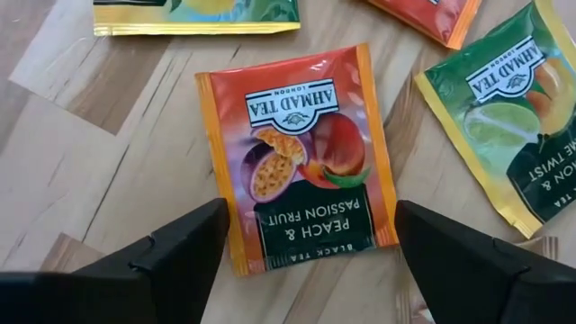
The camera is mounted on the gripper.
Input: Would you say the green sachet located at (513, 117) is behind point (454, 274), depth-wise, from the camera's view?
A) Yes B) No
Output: A
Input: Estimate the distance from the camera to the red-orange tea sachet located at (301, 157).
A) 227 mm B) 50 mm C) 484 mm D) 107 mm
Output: D
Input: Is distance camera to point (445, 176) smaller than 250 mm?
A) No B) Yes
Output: B
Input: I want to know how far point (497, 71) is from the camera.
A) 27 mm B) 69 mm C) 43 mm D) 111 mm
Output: D
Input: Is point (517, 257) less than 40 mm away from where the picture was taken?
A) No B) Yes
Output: A
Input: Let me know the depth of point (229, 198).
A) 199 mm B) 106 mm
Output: B
